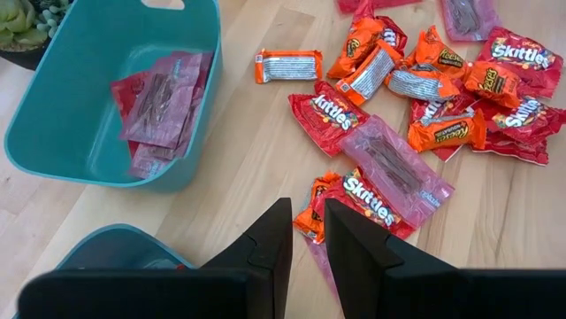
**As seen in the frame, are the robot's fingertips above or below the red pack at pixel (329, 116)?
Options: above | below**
below

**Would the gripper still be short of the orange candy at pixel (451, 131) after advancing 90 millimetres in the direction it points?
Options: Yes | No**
Yes

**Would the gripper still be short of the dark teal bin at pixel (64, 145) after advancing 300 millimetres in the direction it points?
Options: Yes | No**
No

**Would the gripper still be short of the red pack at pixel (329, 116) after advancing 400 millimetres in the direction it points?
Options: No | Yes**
No

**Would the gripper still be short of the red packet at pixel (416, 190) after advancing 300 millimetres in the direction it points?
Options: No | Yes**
No

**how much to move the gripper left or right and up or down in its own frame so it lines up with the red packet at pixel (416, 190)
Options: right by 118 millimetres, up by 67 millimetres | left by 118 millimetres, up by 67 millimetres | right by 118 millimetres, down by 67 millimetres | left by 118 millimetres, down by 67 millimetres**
right by 118 millimetres, down by 67 millimetres

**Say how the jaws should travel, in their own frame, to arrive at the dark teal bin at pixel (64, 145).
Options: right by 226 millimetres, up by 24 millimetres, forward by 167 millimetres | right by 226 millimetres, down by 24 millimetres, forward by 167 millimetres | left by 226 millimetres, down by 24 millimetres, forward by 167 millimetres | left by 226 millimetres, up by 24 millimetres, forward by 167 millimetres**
left by 226 millimetres, down by 24 millimetres, forward by 167 millimetres

